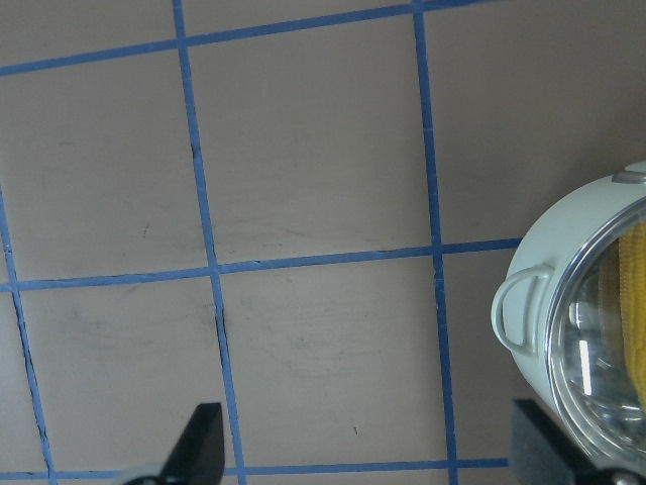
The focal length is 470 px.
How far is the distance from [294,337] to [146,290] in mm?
172

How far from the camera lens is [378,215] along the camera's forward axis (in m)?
0.479

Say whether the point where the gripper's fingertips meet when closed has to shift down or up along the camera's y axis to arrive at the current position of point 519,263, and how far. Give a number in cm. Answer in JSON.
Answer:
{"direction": "up", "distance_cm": 3.9}

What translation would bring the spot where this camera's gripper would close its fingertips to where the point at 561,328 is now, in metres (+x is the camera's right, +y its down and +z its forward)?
(0.161, 0.006, 0.184)

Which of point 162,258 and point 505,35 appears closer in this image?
point 505,35

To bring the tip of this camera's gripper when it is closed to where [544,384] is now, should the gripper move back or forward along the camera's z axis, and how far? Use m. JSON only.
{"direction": "forward", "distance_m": 0.201}

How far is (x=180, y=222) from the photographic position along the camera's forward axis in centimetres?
50.2

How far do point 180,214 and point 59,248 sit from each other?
0.148m

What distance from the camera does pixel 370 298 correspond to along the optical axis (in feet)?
1.612

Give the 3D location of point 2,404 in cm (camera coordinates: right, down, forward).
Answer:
(-39.1, 19.6, 55.8)

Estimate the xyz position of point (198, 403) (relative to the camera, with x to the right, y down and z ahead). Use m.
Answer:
(-0.146, 0.184, 0.529)

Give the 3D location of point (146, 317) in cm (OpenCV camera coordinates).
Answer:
(-20.2, 8.5, 52.2)

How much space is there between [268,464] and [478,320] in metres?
0.285

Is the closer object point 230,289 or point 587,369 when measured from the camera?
point 587,369

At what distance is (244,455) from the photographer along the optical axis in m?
0.532

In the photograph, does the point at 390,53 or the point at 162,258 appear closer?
the point at 390,53

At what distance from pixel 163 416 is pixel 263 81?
38.9cm

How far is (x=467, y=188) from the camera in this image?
18.33 inches

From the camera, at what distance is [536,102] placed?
1.469 feet

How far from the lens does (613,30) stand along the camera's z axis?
17.02 inches

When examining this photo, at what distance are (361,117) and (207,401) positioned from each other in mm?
363

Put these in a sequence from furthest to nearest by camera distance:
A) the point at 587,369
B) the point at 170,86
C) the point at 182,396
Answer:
the point at 182,396
the point at 170,86
the point at 587,369

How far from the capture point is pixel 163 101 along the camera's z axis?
486 millimetres

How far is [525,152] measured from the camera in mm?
455

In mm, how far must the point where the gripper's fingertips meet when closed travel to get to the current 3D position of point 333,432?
388

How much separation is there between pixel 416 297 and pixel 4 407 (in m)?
0.507

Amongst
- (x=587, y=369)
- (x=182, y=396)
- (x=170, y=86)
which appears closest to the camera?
(x=587, y=369)
